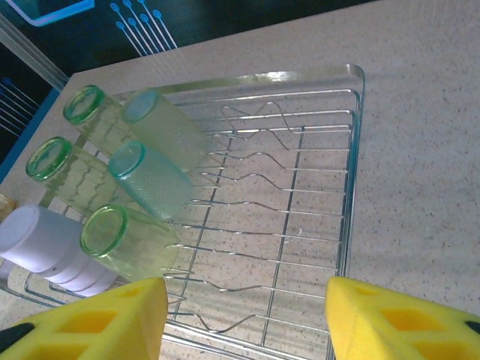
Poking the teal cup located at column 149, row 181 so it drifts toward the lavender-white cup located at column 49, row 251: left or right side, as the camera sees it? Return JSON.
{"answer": "right"}
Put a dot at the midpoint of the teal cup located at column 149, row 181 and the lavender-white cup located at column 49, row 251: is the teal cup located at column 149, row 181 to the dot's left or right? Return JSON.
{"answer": "right"}
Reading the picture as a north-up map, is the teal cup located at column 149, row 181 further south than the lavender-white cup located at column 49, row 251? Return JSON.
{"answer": "no"}
